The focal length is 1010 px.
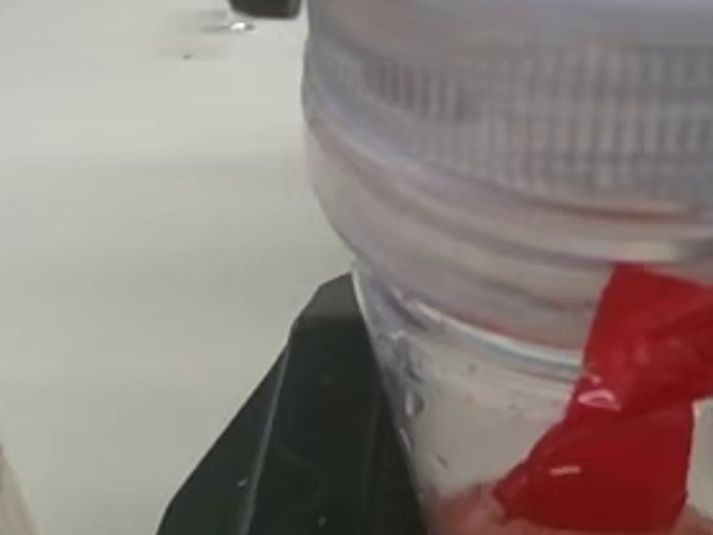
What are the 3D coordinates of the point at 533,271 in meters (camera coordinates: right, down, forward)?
(0.010, 0.000, 0.055)

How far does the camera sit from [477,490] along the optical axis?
0.220ft

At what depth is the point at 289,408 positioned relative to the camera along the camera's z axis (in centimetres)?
6.6

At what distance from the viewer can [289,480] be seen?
63 mm

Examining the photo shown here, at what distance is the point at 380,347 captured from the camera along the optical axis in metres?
0.068

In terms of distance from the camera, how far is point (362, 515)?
0.060 metres

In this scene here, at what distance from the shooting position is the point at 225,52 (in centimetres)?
44.9

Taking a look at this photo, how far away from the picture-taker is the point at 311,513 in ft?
0.201

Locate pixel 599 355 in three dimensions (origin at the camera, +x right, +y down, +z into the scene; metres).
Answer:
(0.014, 0.005, 0.056)

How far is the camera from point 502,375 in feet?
0.198

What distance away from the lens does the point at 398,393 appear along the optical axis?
0.067 metres

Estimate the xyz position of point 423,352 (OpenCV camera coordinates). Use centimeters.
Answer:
(0.4, 0.5, 6.3)
